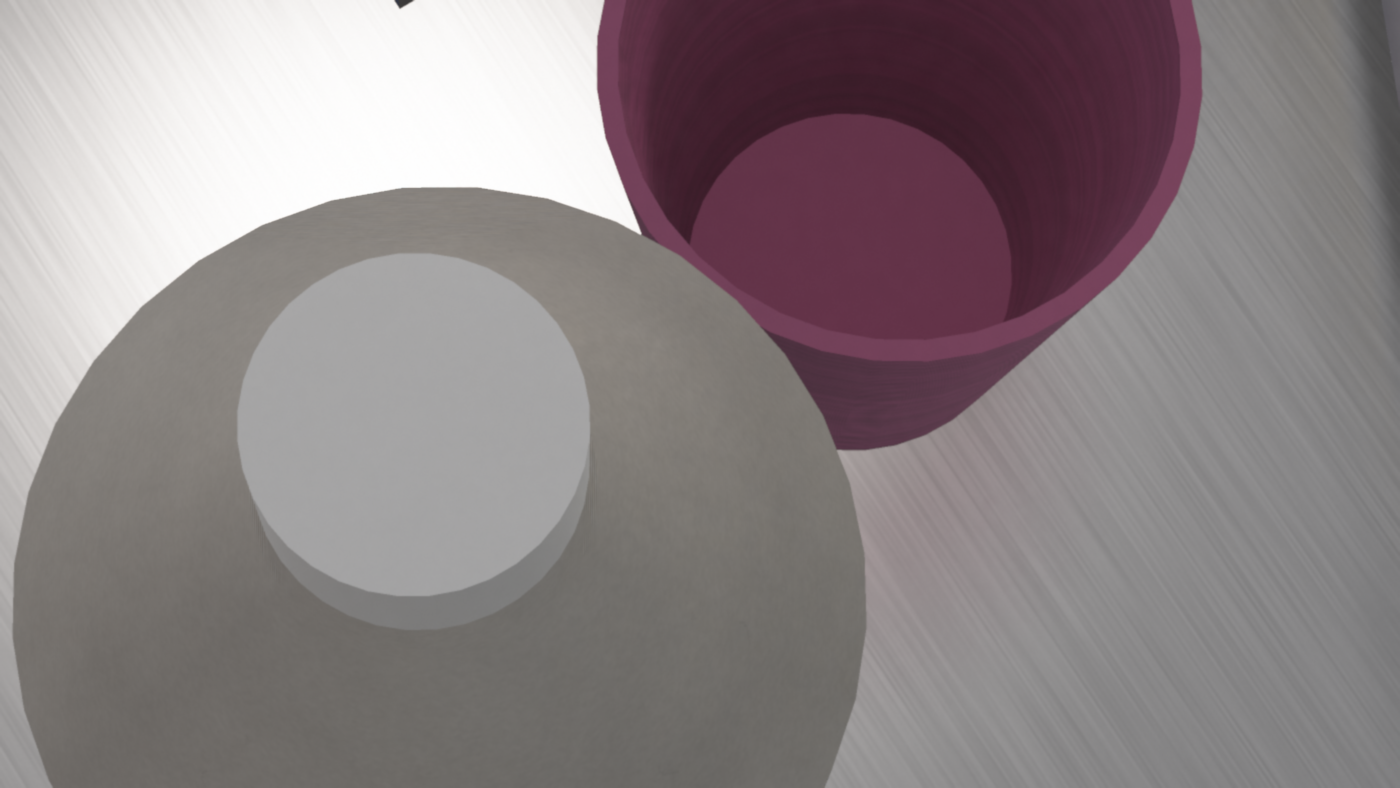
Between the bottle seen at (x=440, y=520) and the cup seen at (x=901, y=175), the greater distance from the camera belongs to the cup.
The estimated distance from the surface at (x=874, y=614) to the surface at (x=791, y=133) is 80 mm.
The segment joining the bottle seen at (x=440, y=520) and the cup seen at (x=901, y=175) has a length of 336 mm.
Comparing the surface at (x=220, y=634) and the surface at (x=874, y=614), the more distant object is the surface at (x=874, y=614).
